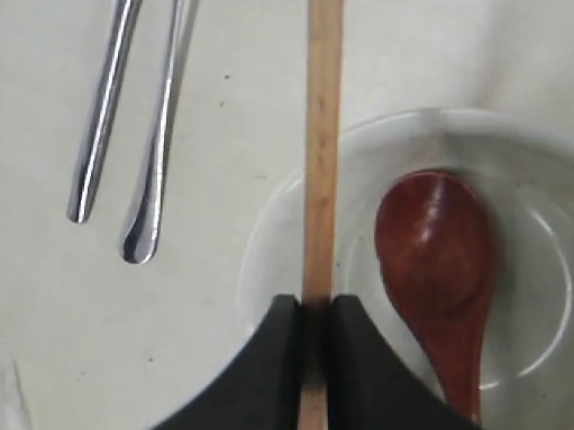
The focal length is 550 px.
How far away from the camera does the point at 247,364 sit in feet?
0.286

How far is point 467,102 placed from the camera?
190mm

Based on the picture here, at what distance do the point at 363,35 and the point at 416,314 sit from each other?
0.102 metres

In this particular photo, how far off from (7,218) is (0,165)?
0.092 ft

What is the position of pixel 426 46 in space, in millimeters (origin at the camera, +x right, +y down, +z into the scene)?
(49, -60, 193)

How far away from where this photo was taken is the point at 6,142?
11.42 inches

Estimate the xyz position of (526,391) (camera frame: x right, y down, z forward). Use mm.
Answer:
(81, 59, 188)

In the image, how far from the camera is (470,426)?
0.233ft

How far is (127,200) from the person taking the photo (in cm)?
26.3

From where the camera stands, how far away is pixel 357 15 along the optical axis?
20.2 cm

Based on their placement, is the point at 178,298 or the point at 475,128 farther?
the point at 178,298

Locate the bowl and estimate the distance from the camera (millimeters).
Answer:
(251, 275), 177 millimeters

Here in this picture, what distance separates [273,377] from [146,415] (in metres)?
0.222

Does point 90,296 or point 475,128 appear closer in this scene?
point 475,128

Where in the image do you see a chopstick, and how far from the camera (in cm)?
[324, 119], 11.5 cm

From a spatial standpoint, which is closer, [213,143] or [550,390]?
[550,390]

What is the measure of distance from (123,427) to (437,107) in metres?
0.220

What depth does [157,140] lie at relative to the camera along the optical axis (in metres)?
0.248

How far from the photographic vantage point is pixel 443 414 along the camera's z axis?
7.3 cm
